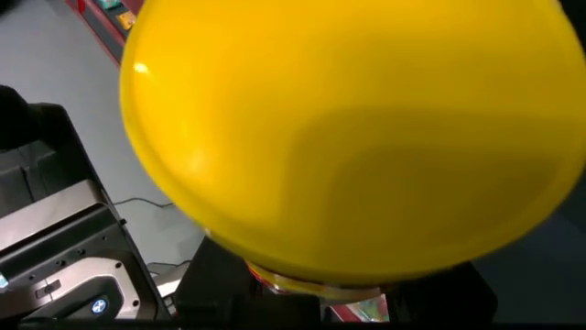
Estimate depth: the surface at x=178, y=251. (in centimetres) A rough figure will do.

124 cm

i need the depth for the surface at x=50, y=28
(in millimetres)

1706 mm

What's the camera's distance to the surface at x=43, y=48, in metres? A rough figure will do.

1.65 m

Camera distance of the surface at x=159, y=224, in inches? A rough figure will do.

51 in

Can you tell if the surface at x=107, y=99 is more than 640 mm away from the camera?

yes

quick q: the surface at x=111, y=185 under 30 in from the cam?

no

